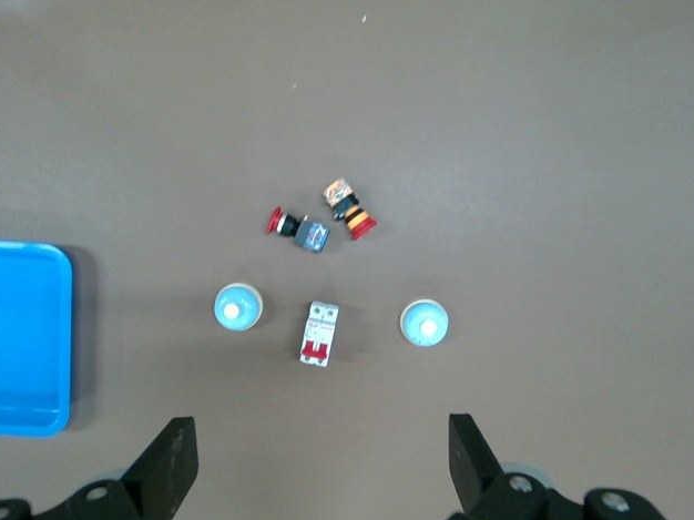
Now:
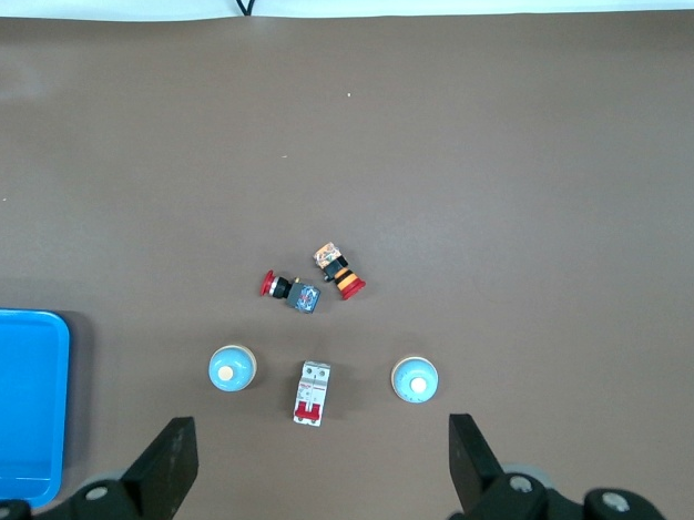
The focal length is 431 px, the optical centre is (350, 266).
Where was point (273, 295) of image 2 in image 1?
[280, 233]
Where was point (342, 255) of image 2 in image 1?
[353, 192]
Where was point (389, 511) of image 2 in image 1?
[394, 451]
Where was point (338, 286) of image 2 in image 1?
[348, 225]
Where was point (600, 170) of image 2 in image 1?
[630, 108]
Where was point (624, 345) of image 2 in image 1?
[641, 294]
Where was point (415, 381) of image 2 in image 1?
[424, 325]
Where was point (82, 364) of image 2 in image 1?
[86, 299]
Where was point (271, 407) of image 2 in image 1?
[277, 347]
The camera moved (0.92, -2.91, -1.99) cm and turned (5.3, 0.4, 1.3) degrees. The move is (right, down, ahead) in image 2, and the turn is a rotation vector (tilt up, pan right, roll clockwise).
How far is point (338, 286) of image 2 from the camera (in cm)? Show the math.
Same point in image 1: (348, 225)
Lens distortion: small
With the camera's turn undone = (348, 225) rotated by (-5.3, -0.4, -1.3) degrees = (345, 265)
Disparity in y = 265 - 286 = -21 px
Pixels from centre = 265 - 266 = -1 px
Depth = (focal length × move down - pixels from centre × move ahead) / disparity = (431 × (-2.91) - (-1) × (-1.99)) / (-21) = (-1254.21 - 1.99) / (-21) = -1256.2 / (-21) = 59.8 cm
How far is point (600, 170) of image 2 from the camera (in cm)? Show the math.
Same point in image 1: (630, 108)
Lens distortion: small
With the camera's turn undone = (630, 108) rotated by (-5.3, -0.4, -1.3) degrees = (615, 146)
Disparity in y = 146 - 170 = -24 px
Pixels from centre = 146 - 266 = -120 px
Depth = (focal length × move down - pixels from centre × move ahead) / disparity = (431 × (-2.91) - (-120) × (-1.99)) / (-24) = (-1254.21 - 238.8) / (-24) = -1493.01 / (-24) = 62.2 cm
